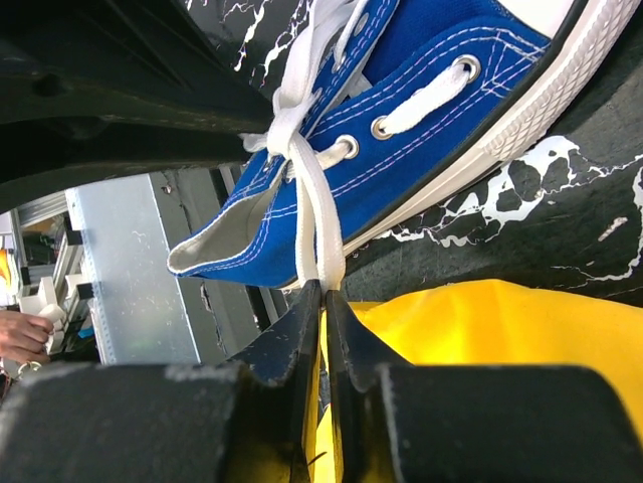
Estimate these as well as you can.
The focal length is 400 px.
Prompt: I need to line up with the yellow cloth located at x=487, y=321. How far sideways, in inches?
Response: right: 2.6 in

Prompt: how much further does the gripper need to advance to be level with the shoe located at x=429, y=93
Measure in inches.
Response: 1.7 in

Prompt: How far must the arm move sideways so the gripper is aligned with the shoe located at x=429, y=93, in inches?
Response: right: 1.4 in

